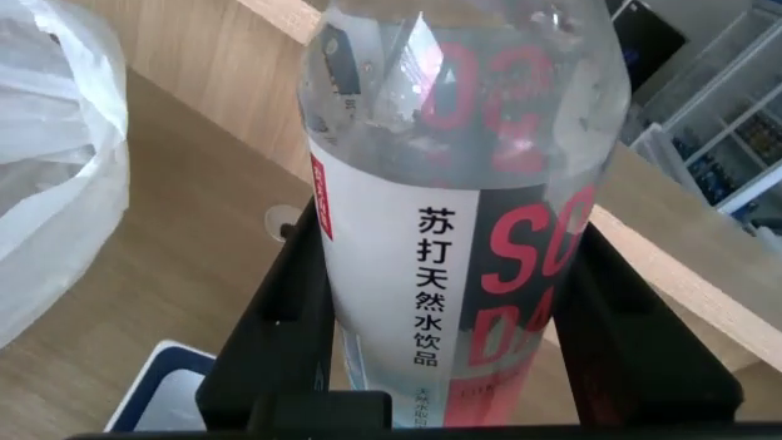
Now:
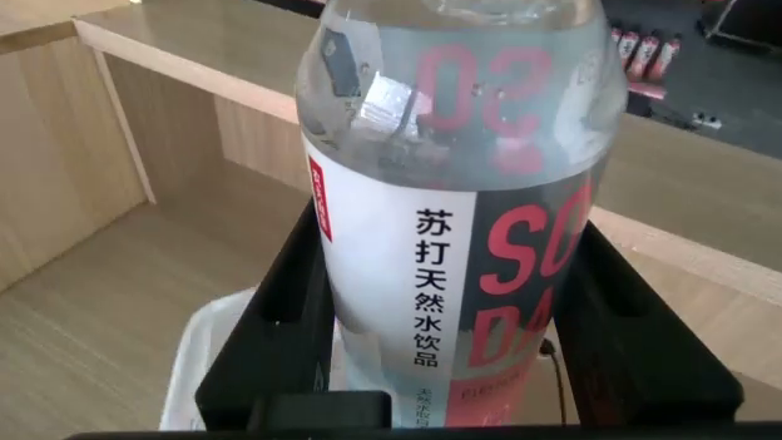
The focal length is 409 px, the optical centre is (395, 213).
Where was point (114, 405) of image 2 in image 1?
out of view
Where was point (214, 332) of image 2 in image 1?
out of view
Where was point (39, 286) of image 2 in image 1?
out of view
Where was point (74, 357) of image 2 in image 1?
out of view
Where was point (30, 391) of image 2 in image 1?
out of view
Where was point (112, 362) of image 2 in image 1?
out of view
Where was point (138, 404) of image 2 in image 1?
out of view
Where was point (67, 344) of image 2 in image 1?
out of view
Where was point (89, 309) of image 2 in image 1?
out of view
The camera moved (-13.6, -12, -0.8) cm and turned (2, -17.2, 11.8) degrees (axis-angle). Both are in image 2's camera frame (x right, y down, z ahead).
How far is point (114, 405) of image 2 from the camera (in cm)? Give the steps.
Match in image 1: out of view, so can't triangulate
Depth by eye ≈ 38.7 cm
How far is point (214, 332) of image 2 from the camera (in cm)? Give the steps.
Match in image 1: out of view, so can't triangulate
Depth by eye ≈ 34.7 cm
